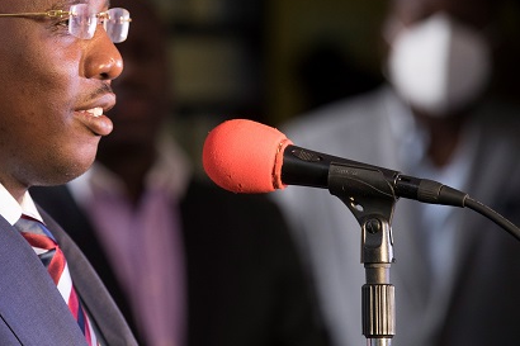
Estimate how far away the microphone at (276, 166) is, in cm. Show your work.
Edge pixels: (209, 178), (463, 193)
Real size across the line of sight: about 32.9 cm
Apparent size = sqrt((463 - 209)^2 + (193 - 178)^2) = 254 px
Focal length: about 3020 px
Depth = focal length * real size / apparent size = 3020 * 32.9 / 254 = 391.2 cm
